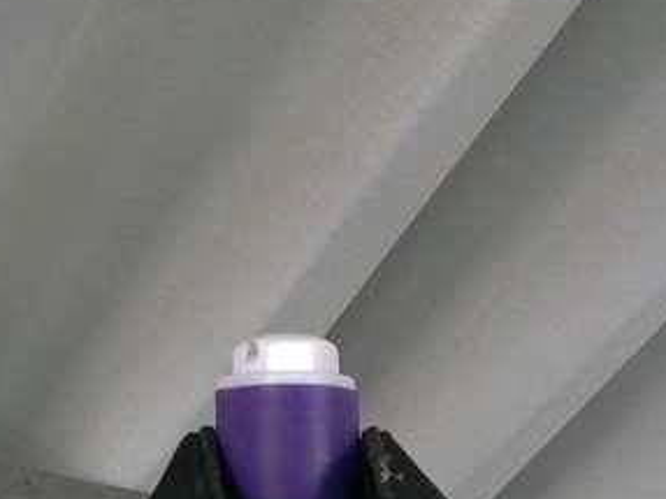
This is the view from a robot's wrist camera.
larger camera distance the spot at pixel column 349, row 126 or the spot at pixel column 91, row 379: The spot at pixel column 91, row 379.
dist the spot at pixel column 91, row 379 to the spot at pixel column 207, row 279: 78 millimeters.
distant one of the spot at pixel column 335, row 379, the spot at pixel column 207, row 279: The spot at pixel column 207, row 279.
